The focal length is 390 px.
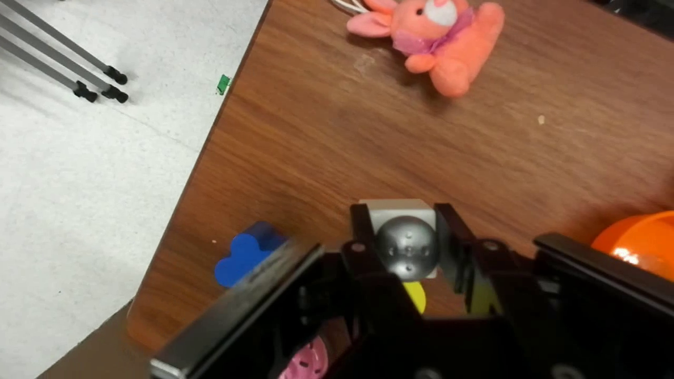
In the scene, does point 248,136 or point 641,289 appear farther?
point 248,136

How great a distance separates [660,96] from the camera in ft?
0.779

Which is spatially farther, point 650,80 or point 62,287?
point 62,287

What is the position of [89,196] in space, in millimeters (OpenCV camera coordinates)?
(-700, 21, 1098)

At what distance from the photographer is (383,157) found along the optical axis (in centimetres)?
25.8

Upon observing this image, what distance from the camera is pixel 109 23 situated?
1054 mm

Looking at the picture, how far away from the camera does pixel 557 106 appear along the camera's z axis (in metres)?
0.244

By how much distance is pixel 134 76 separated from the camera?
1058mm

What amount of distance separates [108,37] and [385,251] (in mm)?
1212

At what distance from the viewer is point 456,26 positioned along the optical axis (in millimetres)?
217

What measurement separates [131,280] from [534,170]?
1.150m

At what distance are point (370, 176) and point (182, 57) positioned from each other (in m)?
0.956

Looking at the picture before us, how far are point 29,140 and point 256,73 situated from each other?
1.180 metres

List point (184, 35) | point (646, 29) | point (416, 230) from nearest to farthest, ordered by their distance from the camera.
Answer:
point (416, 230) → point (646, 29) → point (184, 35)

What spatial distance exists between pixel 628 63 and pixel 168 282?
33.8 centimetres

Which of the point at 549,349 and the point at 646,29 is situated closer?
the point at 549,349

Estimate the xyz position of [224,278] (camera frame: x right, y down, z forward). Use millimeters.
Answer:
(-68, 55, 235)

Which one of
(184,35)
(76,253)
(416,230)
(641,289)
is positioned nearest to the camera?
(641,289)

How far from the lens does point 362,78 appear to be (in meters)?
0.254

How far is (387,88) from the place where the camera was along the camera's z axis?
253mm

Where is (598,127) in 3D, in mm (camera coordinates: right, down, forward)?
(165, -39, 243)

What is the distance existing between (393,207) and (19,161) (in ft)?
4.382

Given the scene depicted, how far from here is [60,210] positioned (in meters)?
1.110
